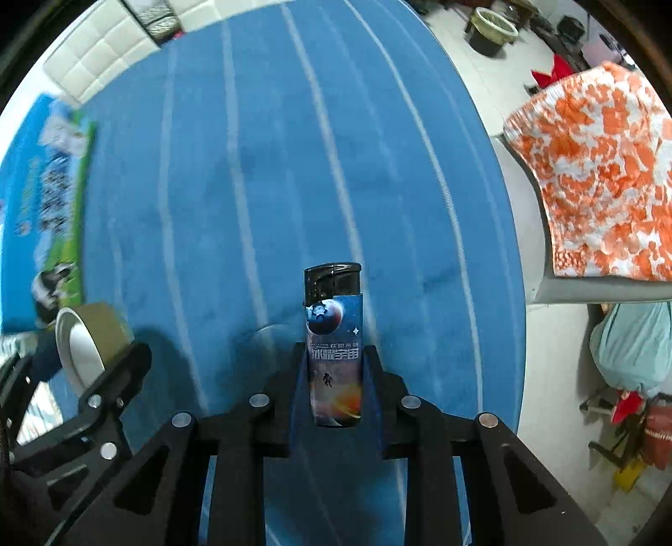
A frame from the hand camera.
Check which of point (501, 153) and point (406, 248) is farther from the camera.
Point (501, 153)

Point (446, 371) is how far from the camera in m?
0.163 m

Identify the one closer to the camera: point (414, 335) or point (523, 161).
Point (414, 335)

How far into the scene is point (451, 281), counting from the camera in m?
0.161 m

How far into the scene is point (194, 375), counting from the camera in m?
0.175 m

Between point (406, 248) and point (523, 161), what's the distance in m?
0.528 m

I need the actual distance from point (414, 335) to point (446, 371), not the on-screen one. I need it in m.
0.038 m

